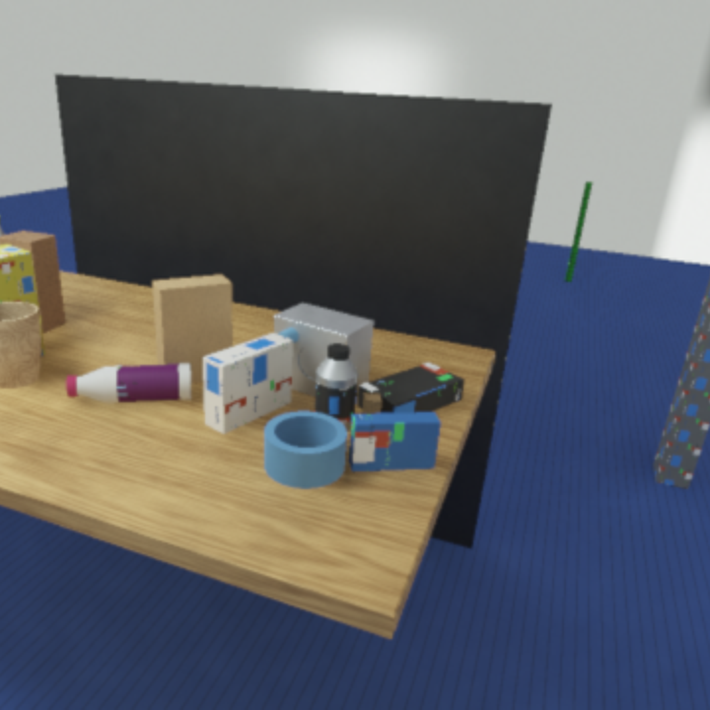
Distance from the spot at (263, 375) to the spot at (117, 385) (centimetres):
20
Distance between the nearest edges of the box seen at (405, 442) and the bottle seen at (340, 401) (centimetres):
7
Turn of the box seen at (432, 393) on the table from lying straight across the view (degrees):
42
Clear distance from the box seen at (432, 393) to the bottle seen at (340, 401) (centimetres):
3
